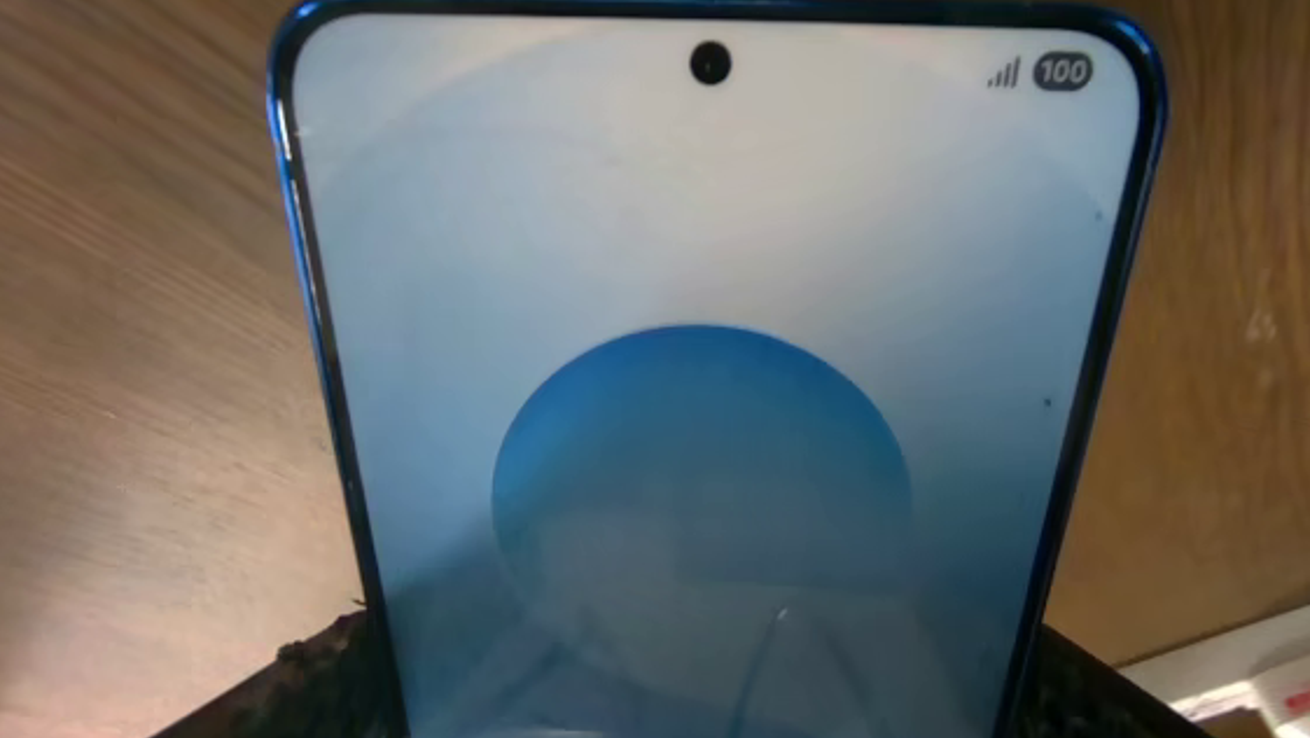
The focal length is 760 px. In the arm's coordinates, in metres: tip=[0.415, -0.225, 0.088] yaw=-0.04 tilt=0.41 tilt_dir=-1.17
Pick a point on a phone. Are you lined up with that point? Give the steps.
Phone: at (718, 230)
Where the gripper would land: (708, 660)
Error right in the image: about 0.003 m
Error up in the image: about 0.053 m
Image right, in the arm's axes = (cos(yaw), sin(yaw)) = (cos(-0.04), sin(-0.04)) = (0.999, -0.040)
Image up, in the arm's axes = (-sin(yaw), cos(yaw)) = (0.040, 0.999)
Move = error right * image right + error up * image up = 0.003 * (0.999, -0.040) + 0.053 * (0.040, 0.999) = (0.005, 0.053) m
Goal = tip + move = (0.415, -0.225) + (0.005, 0.053) = (0.420, -0.172) m
Length of the move = sqrt(0.005^2 + 0.053^2) = 0.053 m
Lined up (within 0.02 m)? 0.053 >= 0.02, so no
